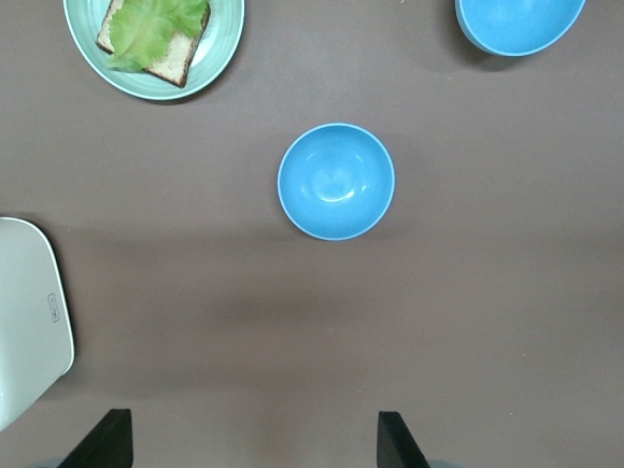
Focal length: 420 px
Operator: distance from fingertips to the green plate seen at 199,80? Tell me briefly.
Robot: Distance is 43.3 cm.
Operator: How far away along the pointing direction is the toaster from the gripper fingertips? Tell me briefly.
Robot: 26.9 cm from the fingertips.
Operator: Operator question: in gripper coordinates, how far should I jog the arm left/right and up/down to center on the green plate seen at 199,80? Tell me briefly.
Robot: Move 8.8 cm left and 24.7 cm up.
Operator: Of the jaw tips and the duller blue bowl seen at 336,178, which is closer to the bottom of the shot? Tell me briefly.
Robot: The jaw tips are nearer the bottom of the shot than the duller blue bowl seen at 336,178.
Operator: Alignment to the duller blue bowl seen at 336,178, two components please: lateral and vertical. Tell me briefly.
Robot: Jog 7.5 cm right and 13.6 cm up.
